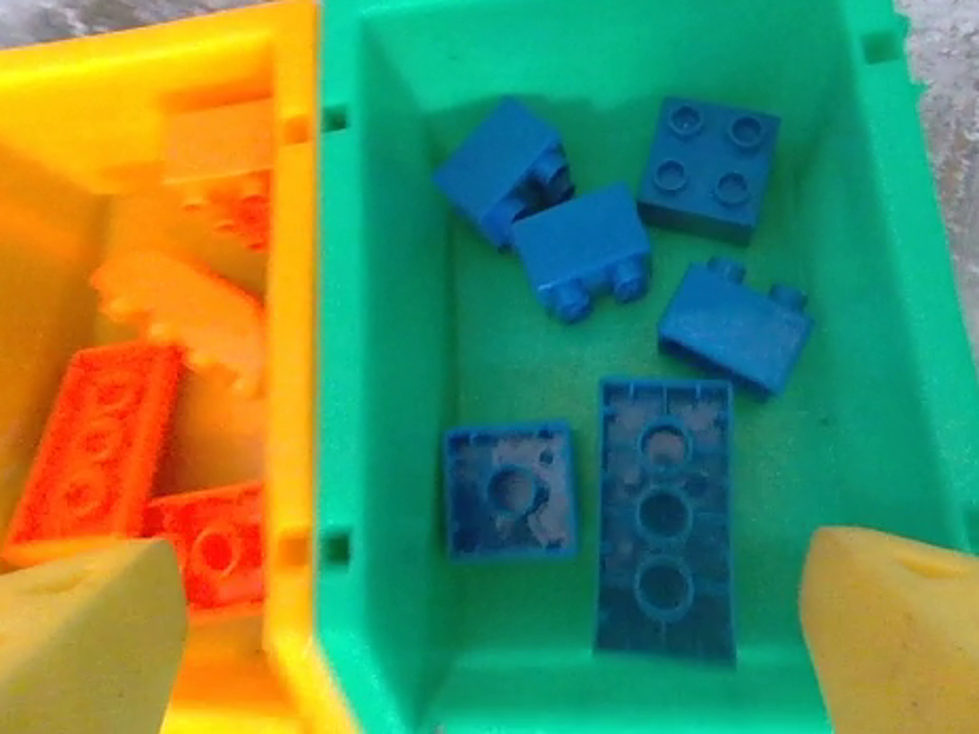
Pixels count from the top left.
How far does the hand have to reach forward to get level with the blue brick near <665, 562>? No need to be exact. Answer: 72 mm
Relative to the gripper, how far over to the left or right is the yellow-orange bin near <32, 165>? No need to be exact. Answer: 134 mm to the left
In the direction the gripper is pointing, how far off is the yellow-orange bin? No need to be exact. Answer: 163 mm
Check: the red-orange lego near <89, 484> lies to the left of the end effector? Answer: Yes
Estimate how far the blue brick near <665, 562> sits to the left or right of the gripper tips. No need to be exact. Answer: 41 mm to the right
With 56 mm more along my pointing direction, would I still be short of the red-orange lego near <89, 484>? Answer: Yes
